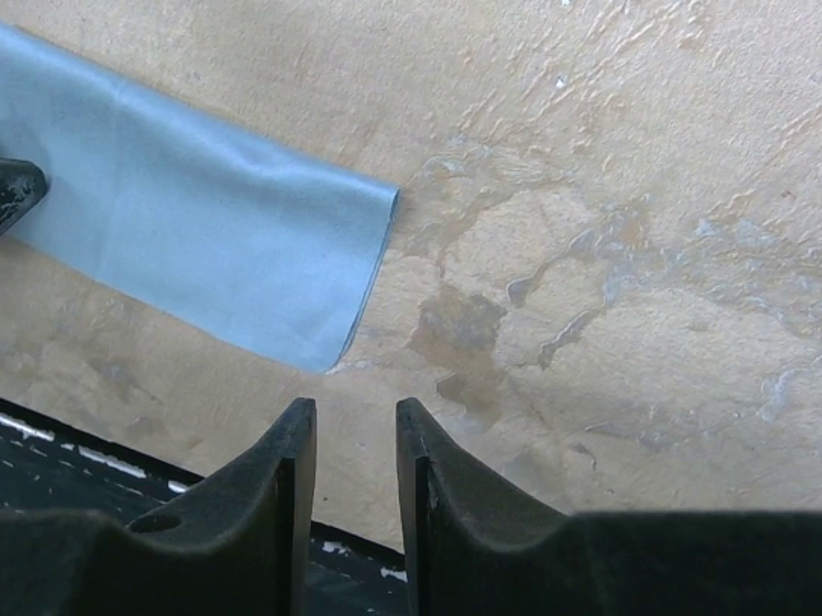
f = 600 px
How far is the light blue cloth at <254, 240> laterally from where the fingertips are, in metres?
0.032 left
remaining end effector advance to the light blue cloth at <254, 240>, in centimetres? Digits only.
6.2
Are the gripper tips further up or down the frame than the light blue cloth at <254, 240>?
down
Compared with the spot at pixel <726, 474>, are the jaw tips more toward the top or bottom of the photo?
top
